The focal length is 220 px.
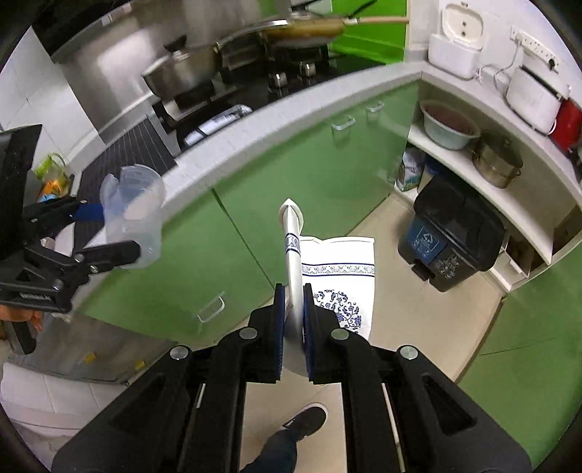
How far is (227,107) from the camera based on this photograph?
0.445 metres

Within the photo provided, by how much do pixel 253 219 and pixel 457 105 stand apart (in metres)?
1.137

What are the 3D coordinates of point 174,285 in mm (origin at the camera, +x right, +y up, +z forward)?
(-277, -115, 477)

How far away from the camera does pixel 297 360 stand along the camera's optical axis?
0.101 metres

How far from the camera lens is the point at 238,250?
56.3 cm

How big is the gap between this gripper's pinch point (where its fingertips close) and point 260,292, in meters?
0.761

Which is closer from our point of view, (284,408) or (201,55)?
(201,55)

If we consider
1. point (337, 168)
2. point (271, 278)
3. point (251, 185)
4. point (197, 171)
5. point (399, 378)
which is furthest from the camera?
point (271, 278)

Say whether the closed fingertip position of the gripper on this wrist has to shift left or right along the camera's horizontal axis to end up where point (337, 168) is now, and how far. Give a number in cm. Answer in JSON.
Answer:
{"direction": "right", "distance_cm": 13.3}

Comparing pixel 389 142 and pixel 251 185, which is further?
pixel 389 142

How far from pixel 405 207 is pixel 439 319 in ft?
2.165

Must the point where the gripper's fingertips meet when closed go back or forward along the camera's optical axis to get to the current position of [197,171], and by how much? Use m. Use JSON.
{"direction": "forward", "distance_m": 0.216}

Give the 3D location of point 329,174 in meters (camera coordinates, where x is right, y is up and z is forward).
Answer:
(0.109, 0.179, 0.615)

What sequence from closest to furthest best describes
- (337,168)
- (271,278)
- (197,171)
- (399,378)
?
(399,378), (197,171), (337,168), (271,278)

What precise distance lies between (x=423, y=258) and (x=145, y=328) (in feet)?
3.612

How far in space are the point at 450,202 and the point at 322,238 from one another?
1.850 feet

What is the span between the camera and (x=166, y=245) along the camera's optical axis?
384 mm

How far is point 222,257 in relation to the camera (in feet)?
1.778

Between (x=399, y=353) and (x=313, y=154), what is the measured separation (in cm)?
50.4

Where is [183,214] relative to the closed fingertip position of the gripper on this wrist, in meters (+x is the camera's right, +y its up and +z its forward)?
(-0.192, 0.077, 0.238)

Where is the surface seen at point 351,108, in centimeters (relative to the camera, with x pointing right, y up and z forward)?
(14.7, 31.2, 46.6)

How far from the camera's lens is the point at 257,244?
0.613 meters

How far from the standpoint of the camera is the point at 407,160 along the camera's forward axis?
0.989m

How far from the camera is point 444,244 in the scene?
71.3 cm

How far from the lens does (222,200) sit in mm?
416

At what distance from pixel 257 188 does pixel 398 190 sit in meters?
0.976

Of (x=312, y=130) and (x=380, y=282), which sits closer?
(x=312, y=130)
